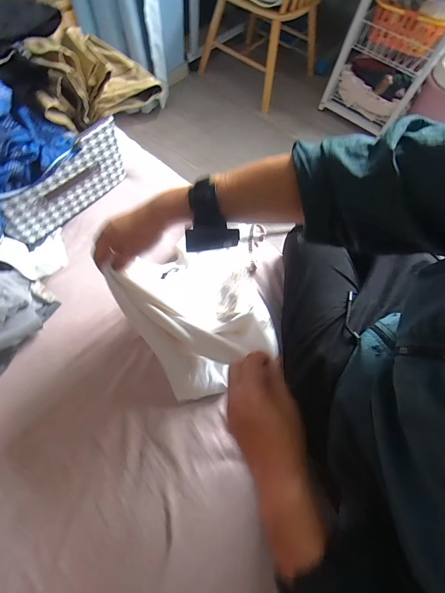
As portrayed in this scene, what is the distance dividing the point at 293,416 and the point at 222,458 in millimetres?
252

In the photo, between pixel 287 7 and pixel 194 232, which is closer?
pixel 194 232

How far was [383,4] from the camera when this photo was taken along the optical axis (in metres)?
1.03

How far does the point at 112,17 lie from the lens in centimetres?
93.7

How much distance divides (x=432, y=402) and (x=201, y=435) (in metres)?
0.39

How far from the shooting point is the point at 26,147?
1.500ft

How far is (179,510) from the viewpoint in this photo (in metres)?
0.52

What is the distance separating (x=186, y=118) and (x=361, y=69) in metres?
0.84

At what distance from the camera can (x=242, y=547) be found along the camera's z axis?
20.55 inches

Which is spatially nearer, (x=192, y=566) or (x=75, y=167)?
(x=192, y=566)

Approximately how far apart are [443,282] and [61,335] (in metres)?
0.59

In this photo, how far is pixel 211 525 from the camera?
51.9cm

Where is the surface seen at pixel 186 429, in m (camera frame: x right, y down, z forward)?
(-0.065, 0.214, 0.558)

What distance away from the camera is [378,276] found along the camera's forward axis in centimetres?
55.7

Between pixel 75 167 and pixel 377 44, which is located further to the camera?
pixel 377 44

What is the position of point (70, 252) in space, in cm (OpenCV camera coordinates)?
(-32.7, -10.1, 62.4)

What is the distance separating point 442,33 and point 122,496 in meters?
1.71

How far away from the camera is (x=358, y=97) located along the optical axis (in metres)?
1.28

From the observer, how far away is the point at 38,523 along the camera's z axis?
19.45 inches

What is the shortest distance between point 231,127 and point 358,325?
1.16 metres

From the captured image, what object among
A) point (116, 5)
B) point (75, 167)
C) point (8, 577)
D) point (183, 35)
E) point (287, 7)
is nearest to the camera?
point (8, 577)

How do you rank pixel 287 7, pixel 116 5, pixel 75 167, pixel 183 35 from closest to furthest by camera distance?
1. pixel 75 167
2. pixel 116 5
3. pixel 287 7
4. pixel 183 35

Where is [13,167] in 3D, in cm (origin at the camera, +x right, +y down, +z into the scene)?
(-35.4, -22.2, 46.1)
